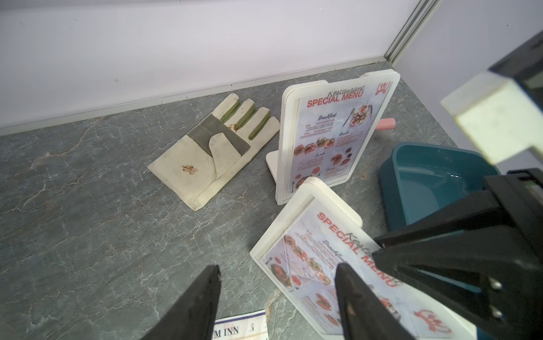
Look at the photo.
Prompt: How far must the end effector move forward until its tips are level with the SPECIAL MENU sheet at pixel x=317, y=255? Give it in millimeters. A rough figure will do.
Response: 68

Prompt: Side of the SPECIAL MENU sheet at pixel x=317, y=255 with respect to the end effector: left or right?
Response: right

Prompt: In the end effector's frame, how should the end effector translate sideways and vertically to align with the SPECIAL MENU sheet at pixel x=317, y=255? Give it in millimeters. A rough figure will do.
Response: right: 43, down: 69

